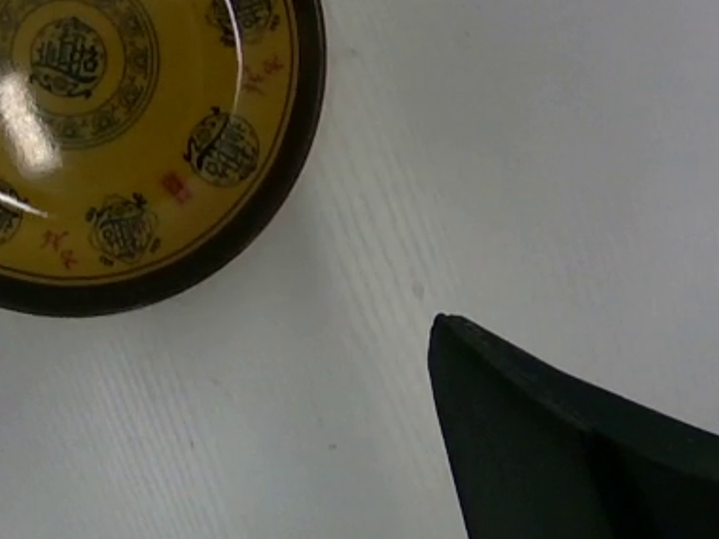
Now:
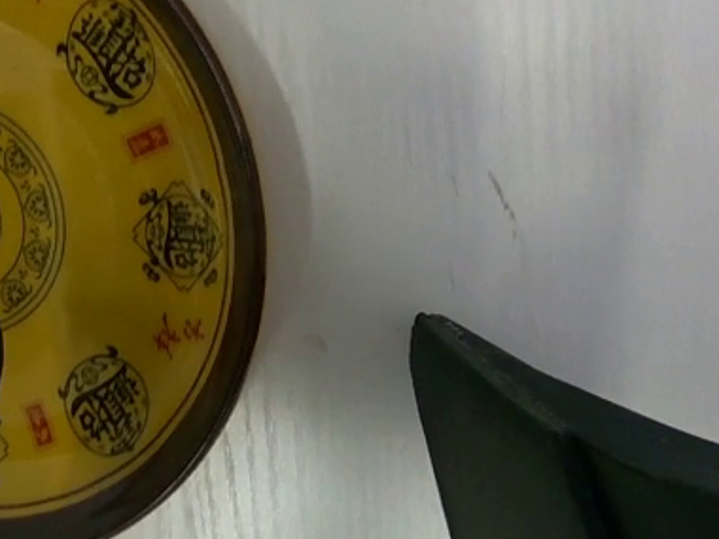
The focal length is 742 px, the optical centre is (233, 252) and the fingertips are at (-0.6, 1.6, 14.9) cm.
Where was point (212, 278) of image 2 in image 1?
[277, 22]
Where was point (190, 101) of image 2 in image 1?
out of view
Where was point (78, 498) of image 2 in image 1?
[227, 221]
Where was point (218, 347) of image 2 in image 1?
[297, 67]
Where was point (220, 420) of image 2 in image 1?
[315, 118]
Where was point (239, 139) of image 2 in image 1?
out of view
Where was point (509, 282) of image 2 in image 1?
out of view
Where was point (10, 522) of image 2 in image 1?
[179, 262]
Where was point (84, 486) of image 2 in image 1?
[227, 212]
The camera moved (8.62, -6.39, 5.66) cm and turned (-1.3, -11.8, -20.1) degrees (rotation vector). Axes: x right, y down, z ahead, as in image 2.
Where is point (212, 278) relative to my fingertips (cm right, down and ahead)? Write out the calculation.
Same point in image 1: (277, 22)
Lens distortion: small
Without the rotation = (277, 22) rotated by (1.3, 11.8, 20.1) degrees = (517, 51)
Shift in x = 517 - 212 = 305 px
Pixels from centre = 517 - 233 = 284 px
Depth = (focal length * move right - pixels from centre * move ahead) / shift = (742 * 8.62 - 284 * 5.66) / 305 = (6396.04 - 1607.44) / 305 = 4788.6 / 305 = 15.7 cm
Right of the camera = (x - centre x) * depth / focal length = (212 - 233) * 15.7 / 742 = -0.4 cm
Down from the camera = (y - centre y) * depth / focal length = (278 - 252) * 15.7 / 742 = 0.6 cm
Offset = (right, down, depth) - fingertips = (-0.4, 0.6, 15.7) - (-0.6, 1.6, 14.9) = (0.2, -1.0, 0.8) cm
Is that point where the fingertips would close? maybe
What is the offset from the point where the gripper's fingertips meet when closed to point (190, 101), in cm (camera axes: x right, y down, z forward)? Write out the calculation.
Same point in image 1: out of view, so can't triangulate
Depth by eye: about 15.3 cm
Right of the camera = (x - centre x) * depth / focal length = (190 - 233) * 15.3 / 742 = -0.9 cm
Down from the camera = (y - centre y) * depth / focal length = (101 - 252) * 15.3 / 742 = -3.1 cm
Offset = (right, down, depth) - fingertips = (-0.9, -3.1, 15.3) - (-0.6, 1.6, 14.9) = (-0.3, -4.7, 0.4) cm
Is that point where the fingertips would close? no
